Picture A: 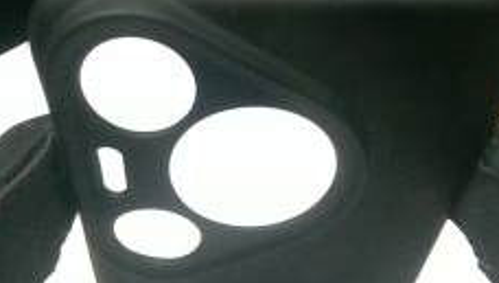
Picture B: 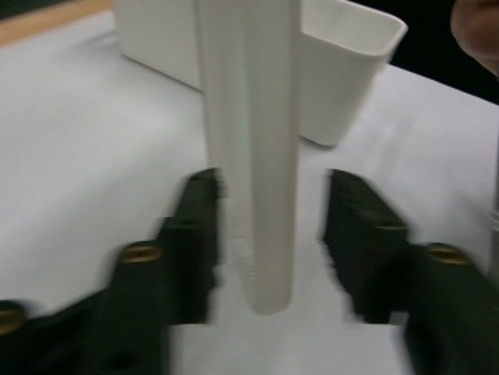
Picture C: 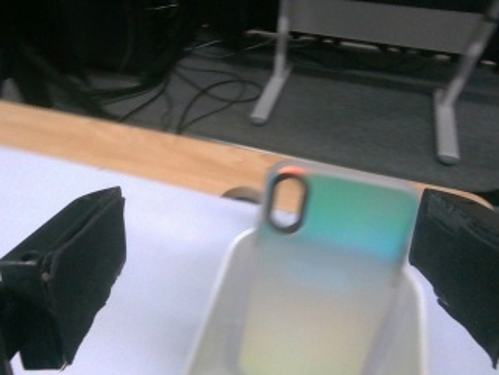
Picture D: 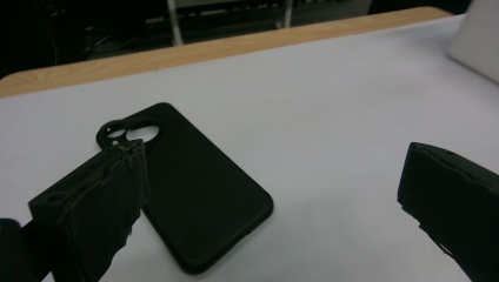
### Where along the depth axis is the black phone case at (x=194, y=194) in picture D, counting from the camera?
The depth is 19.0 centimetres.

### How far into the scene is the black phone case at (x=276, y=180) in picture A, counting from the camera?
Looks like 8.1 centimetres.

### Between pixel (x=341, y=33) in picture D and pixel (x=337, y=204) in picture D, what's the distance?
Estimated: 35.3 centimetres.

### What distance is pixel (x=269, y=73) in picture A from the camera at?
Approximately 6.9 centimetres.

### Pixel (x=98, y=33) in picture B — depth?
Maybe 41.6 centimetres.

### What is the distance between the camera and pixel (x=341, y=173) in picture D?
Roughly 21.7 centimetres from the viewpoint.

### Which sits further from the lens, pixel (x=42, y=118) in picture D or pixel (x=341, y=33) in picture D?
Pixel (x=341, y=33) in picture D is deeper.

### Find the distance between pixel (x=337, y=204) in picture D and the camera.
19.6 centimetres.

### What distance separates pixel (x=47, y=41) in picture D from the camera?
It's roughly 108.8 centimetres from the lens.

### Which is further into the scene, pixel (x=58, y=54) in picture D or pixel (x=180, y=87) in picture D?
I'd go with pixel (x=58, y=54) in picture D.

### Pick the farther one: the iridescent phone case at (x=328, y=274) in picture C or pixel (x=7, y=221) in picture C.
It would be pixel (x=7, y=221) in picture C.

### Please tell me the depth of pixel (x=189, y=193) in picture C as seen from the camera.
The camera is 33.2 centimetres from pixel (x=189, y=193) in picture C.

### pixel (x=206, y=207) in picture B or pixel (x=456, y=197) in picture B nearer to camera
Pixel (x=206, y=207) in picture B is nearer the lens.

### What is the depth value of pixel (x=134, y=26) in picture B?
Maybe 33.8 centimetres.

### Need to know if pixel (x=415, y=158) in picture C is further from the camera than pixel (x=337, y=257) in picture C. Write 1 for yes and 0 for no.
1

